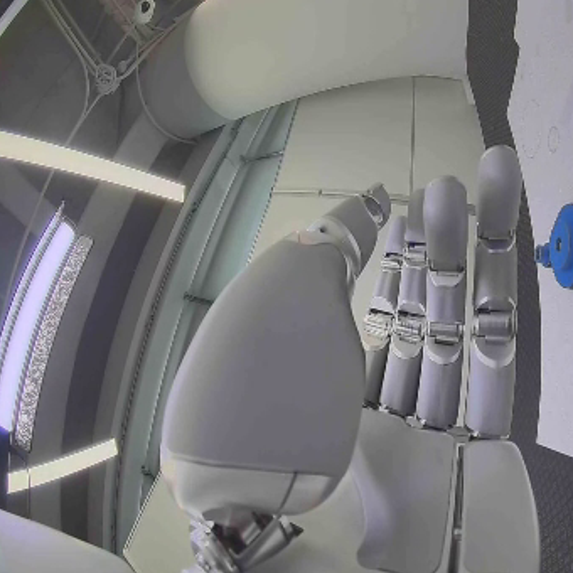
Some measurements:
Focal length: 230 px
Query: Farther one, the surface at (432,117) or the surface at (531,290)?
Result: the surface at (432,117)
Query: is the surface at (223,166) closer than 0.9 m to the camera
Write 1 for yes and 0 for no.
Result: 0
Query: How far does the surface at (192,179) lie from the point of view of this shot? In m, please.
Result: 1.80 m
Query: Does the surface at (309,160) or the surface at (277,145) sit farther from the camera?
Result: the surface at (277,145)
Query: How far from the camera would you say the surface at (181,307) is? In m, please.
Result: 1.93 m
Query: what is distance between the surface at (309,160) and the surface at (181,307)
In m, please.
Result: 1.45 m
